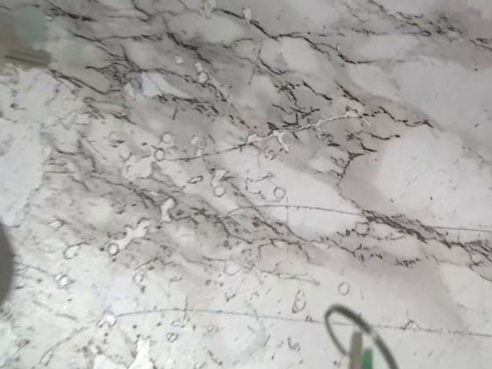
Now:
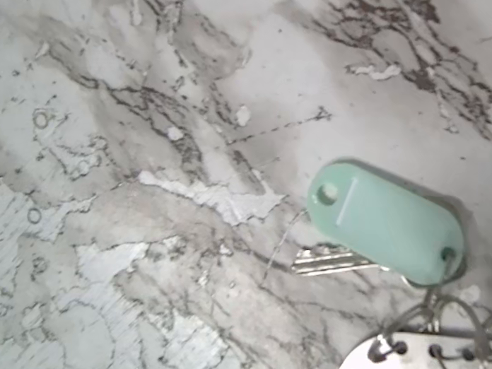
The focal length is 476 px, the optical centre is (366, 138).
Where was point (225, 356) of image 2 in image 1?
[59, 89]
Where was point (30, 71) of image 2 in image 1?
out of view
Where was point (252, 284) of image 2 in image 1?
[70, 35]
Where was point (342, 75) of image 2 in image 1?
out of view
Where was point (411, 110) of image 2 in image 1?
out of view
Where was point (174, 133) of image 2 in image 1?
out of view
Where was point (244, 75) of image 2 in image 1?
out of view
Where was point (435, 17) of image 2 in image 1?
out of view
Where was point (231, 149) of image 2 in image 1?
out of view
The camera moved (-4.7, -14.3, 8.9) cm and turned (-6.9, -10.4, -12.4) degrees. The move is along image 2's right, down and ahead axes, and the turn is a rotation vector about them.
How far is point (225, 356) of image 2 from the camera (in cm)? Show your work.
Same point in image 1: (59, 89)
Lens distortion: small, but non-square pixels can throw off triangulation
Depth ≈ 15.5 cm
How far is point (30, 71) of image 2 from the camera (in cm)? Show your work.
Same point in image 1: out of view, so can't triangulate
Depth ≈ 15.8 cm
